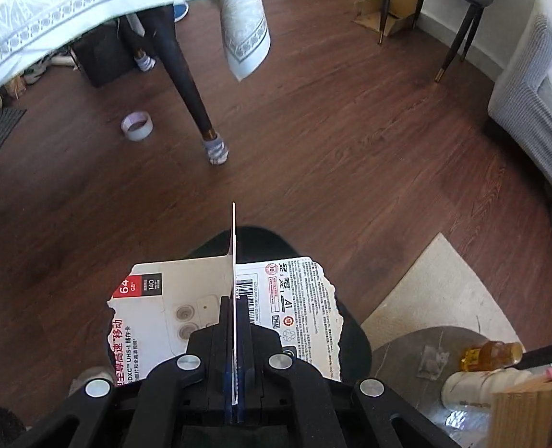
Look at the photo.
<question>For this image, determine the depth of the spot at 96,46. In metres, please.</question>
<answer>0.684 m.</answer>
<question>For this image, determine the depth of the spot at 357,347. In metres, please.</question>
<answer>0.265 m.</answer>
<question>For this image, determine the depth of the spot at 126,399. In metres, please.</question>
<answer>0.063 m.</answer>
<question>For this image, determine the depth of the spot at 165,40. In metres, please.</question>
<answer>0.389 m.</answer>
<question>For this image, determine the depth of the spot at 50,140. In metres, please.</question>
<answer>0.712 m.</answer>
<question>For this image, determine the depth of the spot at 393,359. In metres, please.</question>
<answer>0.391 m.</answer>
